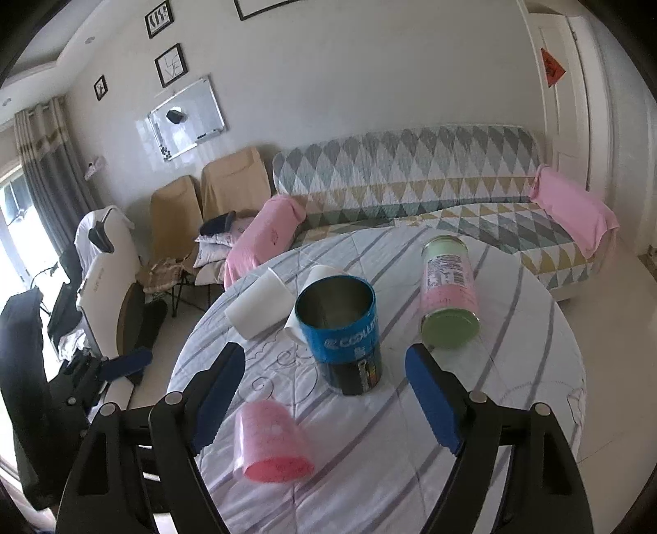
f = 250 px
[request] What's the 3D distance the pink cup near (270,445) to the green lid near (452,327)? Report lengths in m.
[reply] About 0.198 m, straight-line.
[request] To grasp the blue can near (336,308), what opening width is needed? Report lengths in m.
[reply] My estimate is 0.059 m.
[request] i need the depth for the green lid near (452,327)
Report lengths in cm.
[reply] Depth: 22.6 cm.
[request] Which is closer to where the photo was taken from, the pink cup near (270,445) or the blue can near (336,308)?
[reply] Should be the pink cup.
